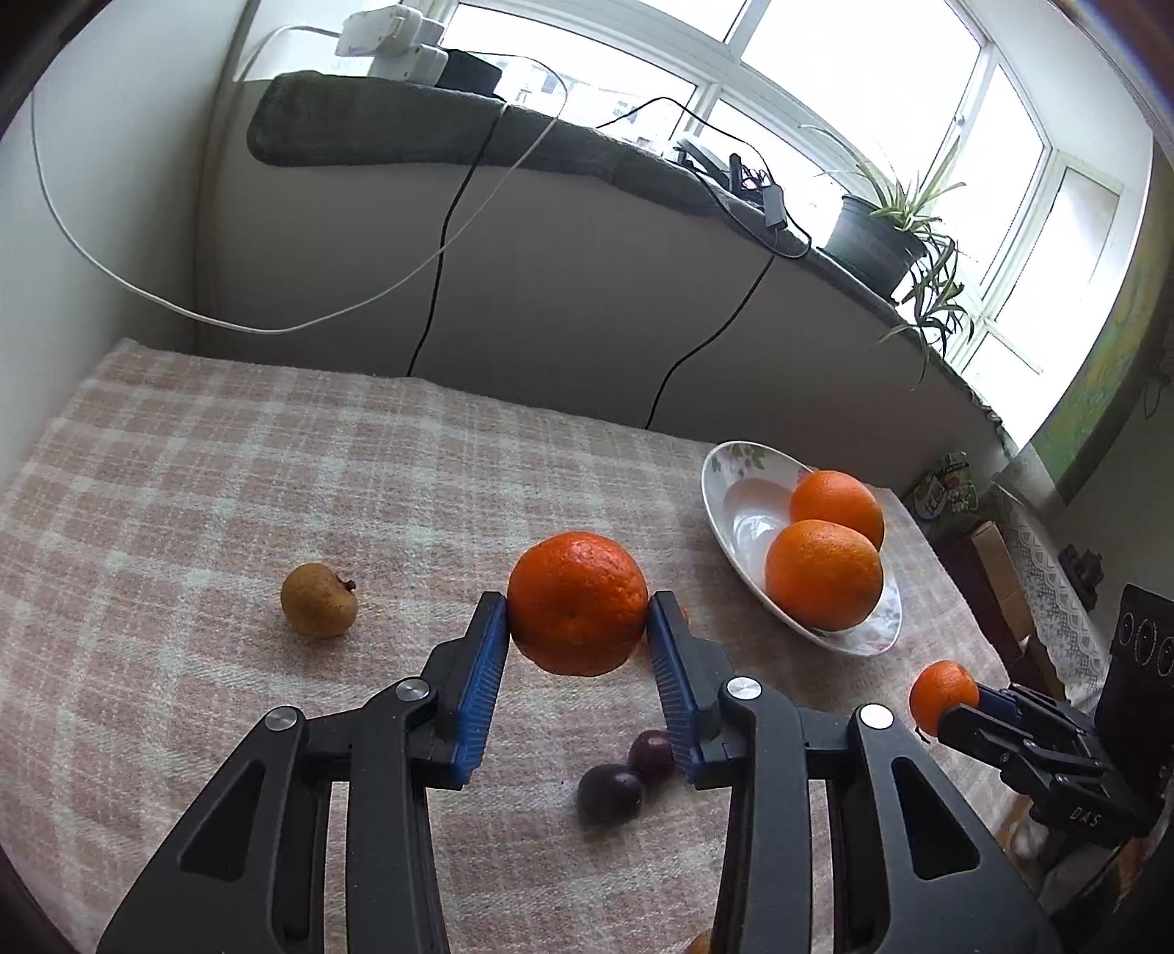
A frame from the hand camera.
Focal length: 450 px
Query: Considering true physical size, which is larger: the small brown fruit seen at (x=320, y=604) or the large orange seen at (x=577, y=597)?
Options: the large orange | the small brown fruit
Result: the large orange
Query: Quick one: is the big orange seen at (x=825, y=494) farther from the lens than the large orange seen at (x=577, y=597), or closer?
Options: farther | closer
Result: farther
Query: If the robot picked up the small brown fruit seen at (x=320, y=604) and carried it to the big orange seen at (x=825, y=494), would that object end up farther from the camera or closer to it than where it started?
Options: farther | closer
Result: farther
Query: quick one: does the big orange seen at (x=825, y=494) move right or left to get to the small brown fruit seen at (x=320, y=604)?
Options: left | right
Result: left
